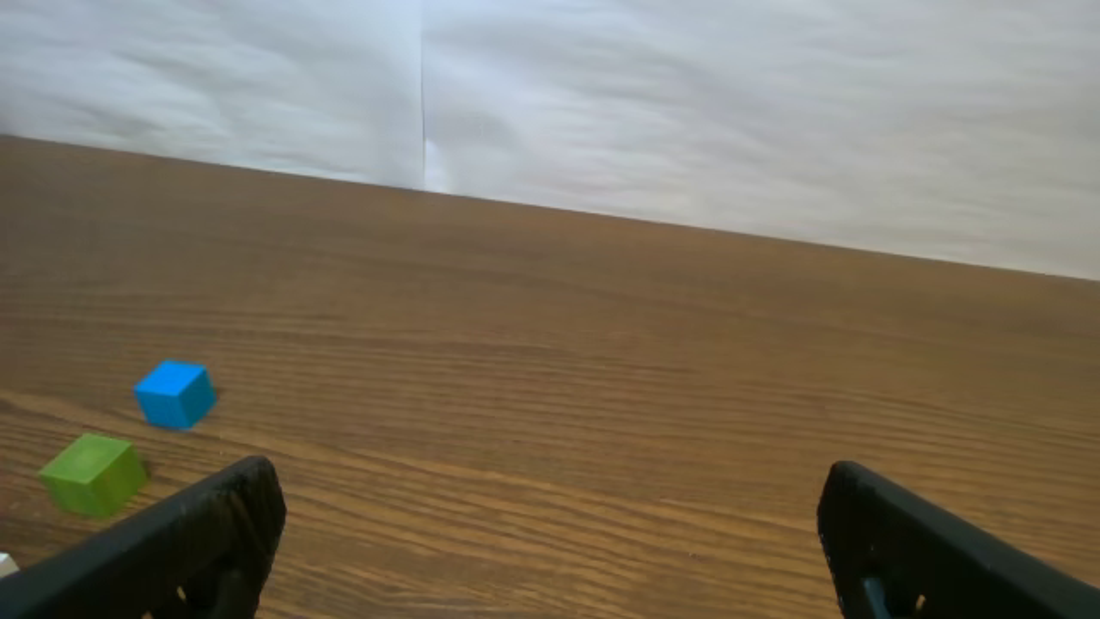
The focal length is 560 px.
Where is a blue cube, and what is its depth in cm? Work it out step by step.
Position in the image: (176, 394)
Endpoints: (175, 361), (175, 429)
Apparent span = 429 - 361 = 68 px
Actual span ≈ 3.9 cm
Depth = focal length · actual span / apparent span = 560 · 3.9 / 68 = 32.1 cm
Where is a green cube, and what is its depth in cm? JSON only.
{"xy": [91, 473], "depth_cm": 25.8}
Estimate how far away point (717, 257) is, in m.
0.566
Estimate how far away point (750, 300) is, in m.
0.499
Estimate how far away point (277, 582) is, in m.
0.250
